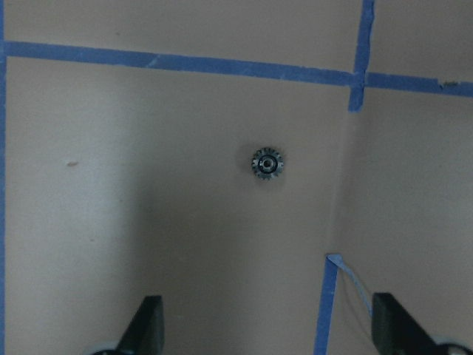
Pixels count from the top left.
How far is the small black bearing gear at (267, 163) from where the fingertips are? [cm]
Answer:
10.1 centimetres
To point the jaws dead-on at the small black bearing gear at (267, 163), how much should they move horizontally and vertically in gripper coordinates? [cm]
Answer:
right 0.7 centimetres and up 5.9 centimetres
